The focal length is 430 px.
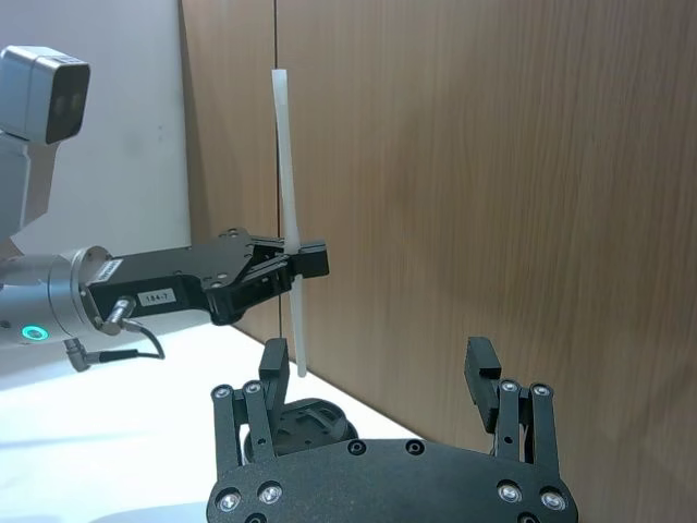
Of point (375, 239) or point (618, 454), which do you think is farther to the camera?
point (375, 239)

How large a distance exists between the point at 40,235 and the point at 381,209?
0.63 meters

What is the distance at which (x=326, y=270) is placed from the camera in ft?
0.92

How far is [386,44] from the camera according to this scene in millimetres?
460

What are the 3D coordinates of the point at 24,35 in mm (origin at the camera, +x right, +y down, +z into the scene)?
(-518, -360, 675)

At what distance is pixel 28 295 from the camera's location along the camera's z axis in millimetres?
245

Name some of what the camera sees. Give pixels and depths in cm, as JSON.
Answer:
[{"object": "straw", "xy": [289, 217], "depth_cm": 26.9}]

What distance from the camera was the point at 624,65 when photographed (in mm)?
301

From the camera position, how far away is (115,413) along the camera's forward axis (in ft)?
1.76

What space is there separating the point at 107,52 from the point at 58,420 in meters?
0.61

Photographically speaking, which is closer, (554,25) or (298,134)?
(554,25)

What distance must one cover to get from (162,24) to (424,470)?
92.9cm

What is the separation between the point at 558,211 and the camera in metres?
0.35

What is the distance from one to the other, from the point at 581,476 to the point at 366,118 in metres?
0.42

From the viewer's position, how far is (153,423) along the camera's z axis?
1.695ft

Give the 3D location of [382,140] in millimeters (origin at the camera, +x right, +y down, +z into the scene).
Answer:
(36, -138, 483)

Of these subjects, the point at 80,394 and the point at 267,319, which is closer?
the point at 80,394

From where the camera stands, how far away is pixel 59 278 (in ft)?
0.81
